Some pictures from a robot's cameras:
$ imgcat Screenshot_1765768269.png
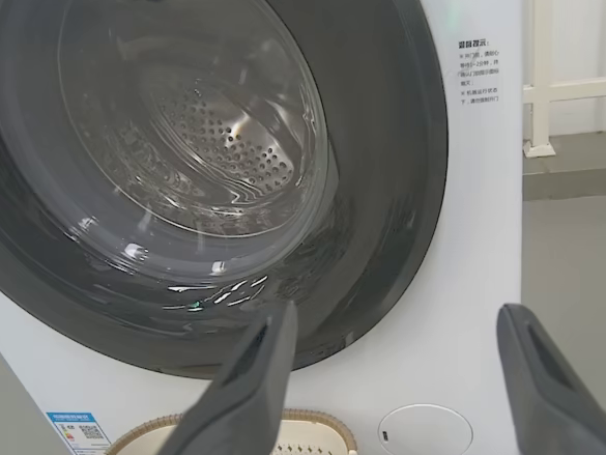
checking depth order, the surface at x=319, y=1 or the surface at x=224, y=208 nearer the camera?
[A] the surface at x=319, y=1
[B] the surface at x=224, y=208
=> [A] the surface at x=319, y=1
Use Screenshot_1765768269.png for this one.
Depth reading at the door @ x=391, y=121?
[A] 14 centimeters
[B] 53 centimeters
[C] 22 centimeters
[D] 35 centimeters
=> [D] 35 centimeters
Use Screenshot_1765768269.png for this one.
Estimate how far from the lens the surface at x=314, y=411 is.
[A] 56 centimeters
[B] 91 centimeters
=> [A] 56 centimeters
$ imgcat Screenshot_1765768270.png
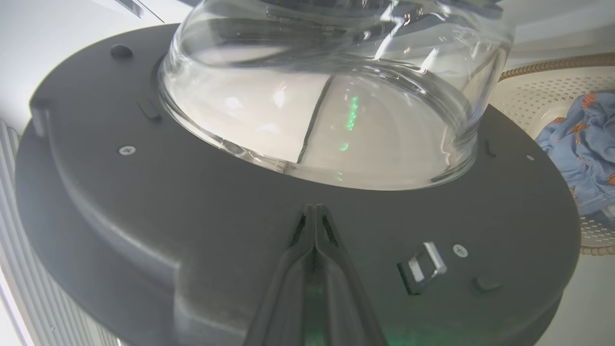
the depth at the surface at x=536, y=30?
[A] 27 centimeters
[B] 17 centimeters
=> [A] 27 centimeters
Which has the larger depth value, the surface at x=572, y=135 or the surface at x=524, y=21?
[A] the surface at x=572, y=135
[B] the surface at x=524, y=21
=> [A] the surface at x=572, y=135
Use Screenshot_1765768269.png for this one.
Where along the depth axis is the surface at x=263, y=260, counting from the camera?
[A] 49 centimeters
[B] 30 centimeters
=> [A] 49 centimeters
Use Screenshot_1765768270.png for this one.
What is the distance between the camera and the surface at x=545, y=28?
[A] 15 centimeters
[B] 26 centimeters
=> [B] 26 centimeters
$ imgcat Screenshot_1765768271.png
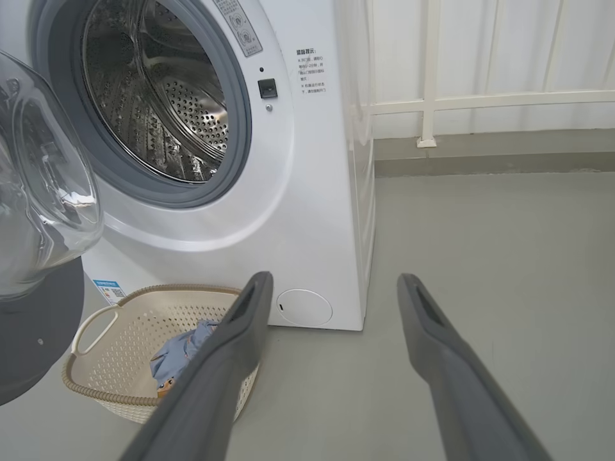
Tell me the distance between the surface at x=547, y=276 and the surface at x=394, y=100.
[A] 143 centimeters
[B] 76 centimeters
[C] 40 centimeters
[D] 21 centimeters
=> [B] 76 centimeters
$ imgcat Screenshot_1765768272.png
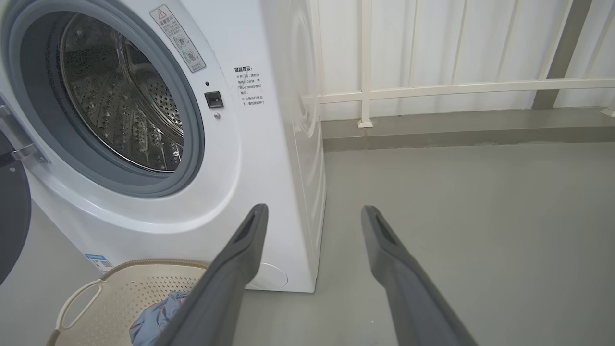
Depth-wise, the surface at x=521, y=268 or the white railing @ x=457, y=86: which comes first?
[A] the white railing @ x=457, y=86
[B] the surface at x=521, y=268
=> [B] the surface at x=521, y=268
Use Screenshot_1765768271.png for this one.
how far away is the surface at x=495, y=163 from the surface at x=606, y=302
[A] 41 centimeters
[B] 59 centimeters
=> [B] 59 centimeters
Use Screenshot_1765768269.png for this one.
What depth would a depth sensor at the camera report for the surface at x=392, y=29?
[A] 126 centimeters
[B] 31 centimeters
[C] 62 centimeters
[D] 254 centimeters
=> [B] 31 centimeters
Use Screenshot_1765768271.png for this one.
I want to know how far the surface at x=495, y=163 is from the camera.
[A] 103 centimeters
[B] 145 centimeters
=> [A] 103 centimeters
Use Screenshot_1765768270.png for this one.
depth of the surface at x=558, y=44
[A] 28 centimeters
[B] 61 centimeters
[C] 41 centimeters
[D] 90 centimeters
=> [A] 28 centimeters
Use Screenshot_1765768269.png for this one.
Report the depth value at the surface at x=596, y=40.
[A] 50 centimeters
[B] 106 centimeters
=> [B] 106 centimeters
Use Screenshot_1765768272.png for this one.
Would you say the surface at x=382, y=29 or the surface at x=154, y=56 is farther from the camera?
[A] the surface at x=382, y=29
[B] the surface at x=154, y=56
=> [A] the surface at x=382, y=29
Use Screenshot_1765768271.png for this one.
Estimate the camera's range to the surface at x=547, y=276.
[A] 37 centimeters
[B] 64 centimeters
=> [B] 64 centimeters
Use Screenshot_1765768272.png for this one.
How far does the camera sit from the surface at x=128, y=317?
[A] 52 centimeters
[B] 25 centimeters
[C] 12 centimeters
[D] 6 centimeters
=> [A] 52 centimeters
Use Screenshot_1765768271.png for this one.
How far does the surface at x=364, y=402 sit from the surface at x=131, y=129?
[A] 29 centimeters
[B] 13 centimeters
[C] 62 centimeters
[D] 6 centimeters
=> [C] 62 centimeters
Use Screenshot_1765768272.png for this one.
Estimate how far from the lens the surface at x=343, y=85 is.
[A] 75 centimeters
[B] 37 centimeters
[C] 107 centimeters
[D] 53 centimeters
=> [C] 107 centimeters
